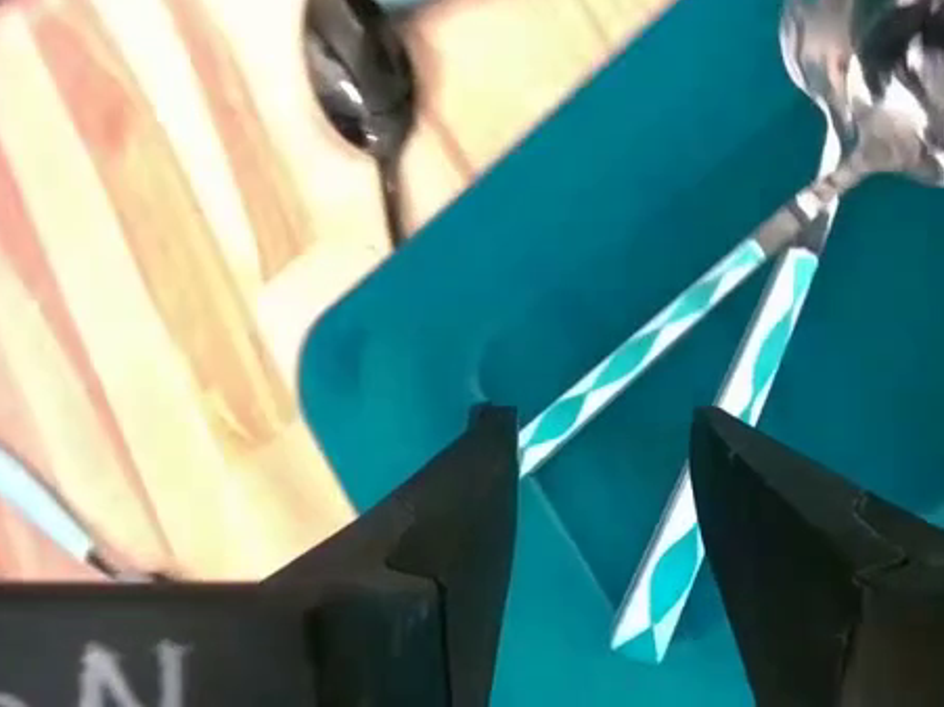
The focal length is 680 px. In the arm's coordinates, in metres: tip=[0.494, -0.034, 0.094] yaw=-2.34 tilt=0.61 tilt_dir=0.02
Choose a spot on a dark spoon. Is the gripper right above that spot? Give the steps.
Dark spoon: pixel (361, 72)
Where the gripper would land: (729, 414)
Offset right in the picture: about -0.103 m
Offset up in the picture: about 0.101 m
Picture right, in the arm's axes = (cos(yaw), sin(yaw)) = (cos(-2.34), sin(-2.34)) = (-0.696, -0.718)
Picture up, in the arm's axes = (-sin(yaw), cos(yaw)) = (0.718, -0.696)
Move = offset right * picture right + offset up * picture up = -0.103 * (-0.696, -0.718) + 0.101 * (0.718, -0.696) = (0.144, 0.004) m
New position = tip + move = (0.494, -0.034) + (0.144, 0.004) = (0.638, -0.030) m
Distance to move = sqrt(0.144^2 + 0.004^2) = 0.144 m
Lined up (within 0.02 m)? 0.144 >= 0.02, so no
